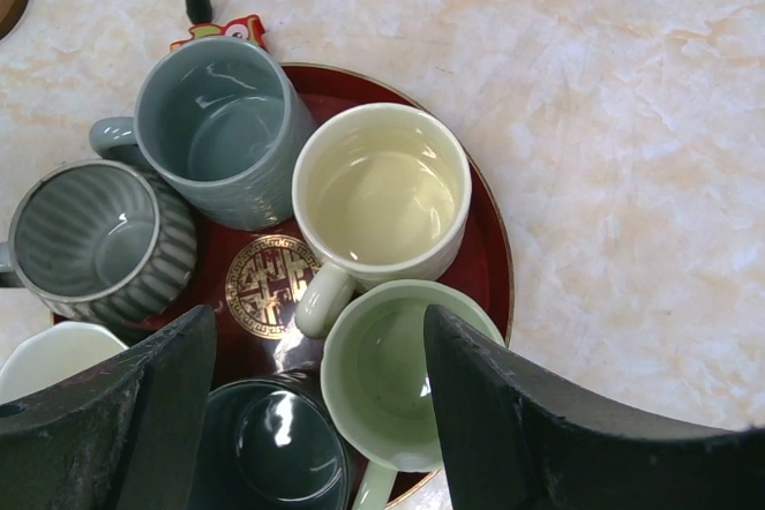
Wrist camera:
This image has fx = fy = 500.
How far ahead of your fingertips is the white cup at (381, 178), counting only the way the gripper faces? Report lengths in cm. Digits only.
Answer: 17.1
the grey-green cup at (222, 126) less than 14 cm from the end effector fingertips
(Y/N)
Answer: N
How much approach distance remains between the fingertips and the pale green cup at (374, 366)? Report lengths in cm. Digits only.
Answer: 4.4
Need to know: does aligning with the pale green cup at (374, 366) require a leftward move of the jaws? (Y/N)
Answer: N
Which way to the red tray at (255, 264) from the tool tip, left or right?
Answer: left
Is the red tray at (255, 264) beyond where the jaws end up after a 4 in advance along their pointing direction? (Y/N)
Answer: Y
